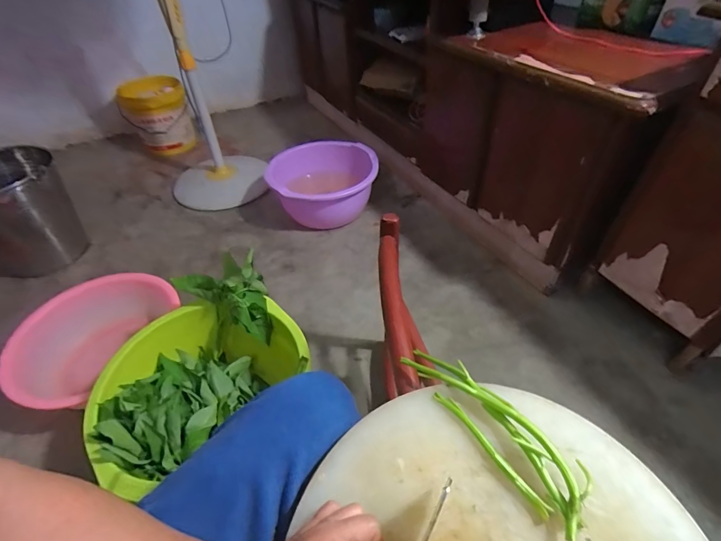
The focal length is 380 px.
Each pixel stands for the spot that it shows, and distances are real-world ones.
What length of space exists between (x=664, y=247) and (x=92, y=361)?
1308mm

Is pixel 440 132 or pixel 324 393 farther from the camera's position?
pixel 440 132

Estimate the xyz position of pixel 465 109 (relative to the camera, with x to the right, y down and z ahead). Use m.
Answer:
(0.317, -0.488, 1.138)

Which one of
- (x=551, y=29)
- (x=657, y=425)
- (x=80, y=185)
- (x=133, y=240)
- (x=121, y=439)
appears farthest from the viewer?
(x=80, y=185)

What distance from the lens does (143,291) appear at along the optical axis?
1006 mm

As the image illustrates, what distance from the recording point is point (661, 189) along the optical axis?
73.2 centimetres

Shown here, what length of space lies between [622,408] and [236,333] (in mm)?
881

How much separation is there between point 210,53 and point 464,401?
1.663m

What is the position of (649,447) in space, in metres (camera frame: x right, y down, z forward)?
(0.582, 0.357, 0.752)

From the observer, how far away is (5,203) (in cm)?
106.5

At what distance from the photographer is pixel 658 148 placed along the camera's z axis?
0.712m

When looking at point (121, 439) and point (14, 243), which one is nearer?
point (121, 439)

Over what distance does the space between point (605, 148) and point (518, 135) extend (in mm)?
224

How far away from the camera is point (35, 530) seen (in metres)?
0.263

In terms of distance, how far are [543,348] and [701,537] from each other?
65.7 cm

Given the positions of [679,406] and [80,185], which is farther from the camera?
[80,185]

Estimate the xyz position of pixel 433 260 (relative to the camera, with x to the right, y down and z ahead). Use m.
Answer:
(0.249, -0.035, 1.275)

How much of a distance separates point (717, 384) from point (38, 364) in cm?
153.5

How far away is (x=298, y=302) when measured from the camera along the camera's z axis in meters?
1.094

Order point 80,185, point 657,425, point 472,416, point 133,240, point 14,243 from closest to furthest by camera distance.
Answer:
point 472,416 → point 657,425 → point 14,243 → point 133,240 → point 80,185

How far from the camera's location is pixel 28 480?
0.283m

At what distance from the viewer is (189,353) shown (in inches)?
34.71

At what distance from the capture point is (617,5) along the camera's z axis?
0.882 metres
